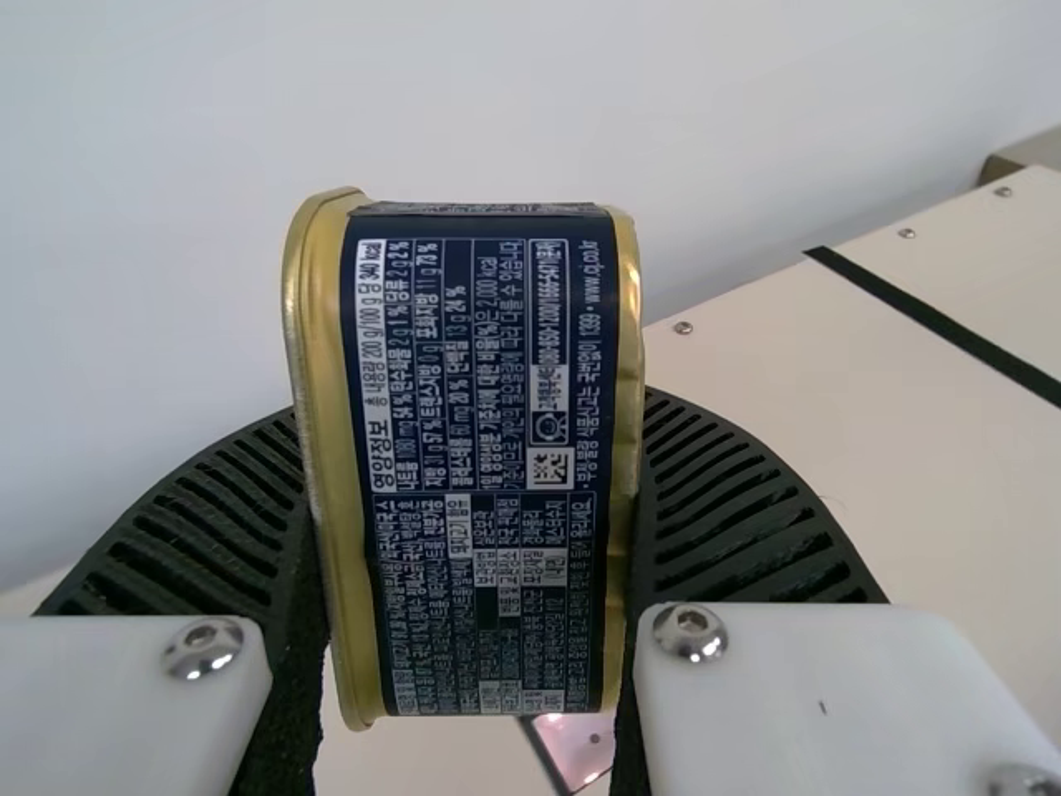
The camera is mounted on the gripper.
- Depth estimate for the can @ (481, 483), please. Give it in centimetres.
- 9.5cm
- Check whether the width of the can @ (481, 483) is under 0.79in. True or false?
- False
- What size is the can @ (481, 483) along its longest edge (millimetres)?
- 82mm
